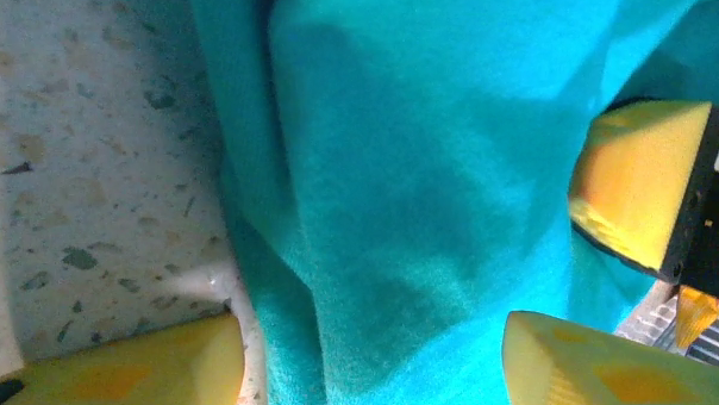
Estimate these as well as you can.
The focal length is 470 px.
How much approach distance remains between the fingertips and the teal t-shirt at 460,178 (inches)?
0.5 inches

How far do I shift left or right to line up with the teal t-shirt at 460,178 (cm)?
Right by 1.7 centimetres

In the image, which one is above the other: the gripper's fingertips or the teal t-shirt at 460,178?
The teal t-shirt at 460,178

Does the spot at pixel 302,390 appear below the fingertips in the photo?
Yes

